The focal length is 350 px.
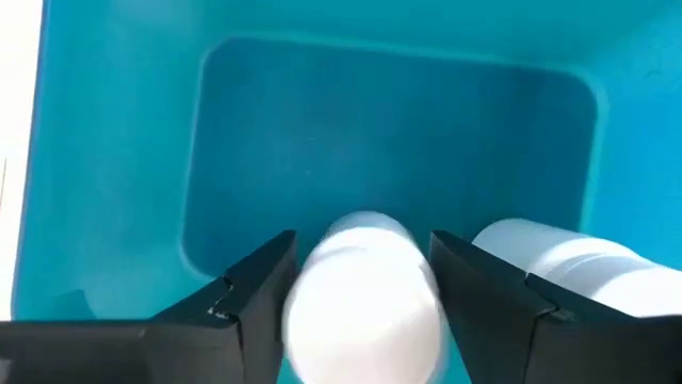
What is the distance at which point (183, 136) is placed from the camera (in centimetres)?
14.7

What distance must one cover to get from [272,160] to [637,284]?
125 mm

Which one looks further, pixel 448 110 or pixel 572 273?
pixel 448 110

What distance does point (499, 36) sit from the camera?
0.127 metres

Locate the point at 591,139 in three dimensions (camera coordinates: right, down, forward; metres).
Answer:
(0.102, -0.020, 0.139)

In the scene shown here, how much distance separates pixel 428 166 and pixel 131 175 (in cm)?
11.3

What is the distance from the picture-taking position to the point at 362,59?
14.6 centimetres

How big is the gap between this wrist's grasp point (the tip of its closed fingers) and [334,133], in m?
0.059

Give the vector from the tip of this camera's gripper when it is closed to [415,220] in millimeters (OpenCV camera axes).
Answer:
(21, -6, 37)

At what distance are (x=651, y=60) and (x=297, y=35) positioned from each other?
0.127m

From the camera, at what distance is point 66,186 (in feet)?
0.317

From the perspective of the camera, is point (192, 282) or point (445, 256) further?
point (192, 282)

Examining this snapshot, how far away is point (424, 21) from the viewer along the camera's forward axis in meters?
0.125

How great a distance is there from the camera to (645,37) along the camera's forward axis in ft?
0.358

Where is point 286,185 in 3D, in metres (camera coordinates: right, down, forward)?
(-0.023, -0.002, 0.150)

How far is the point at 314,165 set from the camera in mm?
149

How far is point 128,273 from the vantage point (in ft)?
0.405

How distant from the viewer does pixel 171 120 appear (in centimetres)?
13.8

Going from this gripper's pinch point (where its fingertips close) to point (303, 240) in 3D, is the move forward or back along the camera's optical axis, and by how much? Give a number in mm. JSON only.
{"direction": "forward", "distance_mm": 41}

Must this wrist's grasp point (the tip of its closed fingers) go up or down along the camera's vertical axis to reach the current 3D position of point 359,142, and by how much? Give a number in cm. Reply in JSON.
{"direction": "up", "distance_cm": 3.8}

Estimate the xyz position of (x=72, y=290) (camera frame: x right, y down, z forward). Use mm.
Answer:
(-80, 30, 103)

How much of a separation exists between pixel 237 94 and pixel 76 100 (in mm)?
64

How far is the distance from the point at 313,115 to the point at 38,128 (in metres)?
0.091

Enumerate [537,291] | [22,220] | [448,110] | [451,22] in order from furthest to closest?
[448,110], [451,22], [22,220], [537,291]

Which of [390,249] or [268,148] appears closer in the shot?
[390,249]

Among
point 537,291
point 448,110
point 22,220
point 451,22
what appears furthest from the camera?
point 448,110
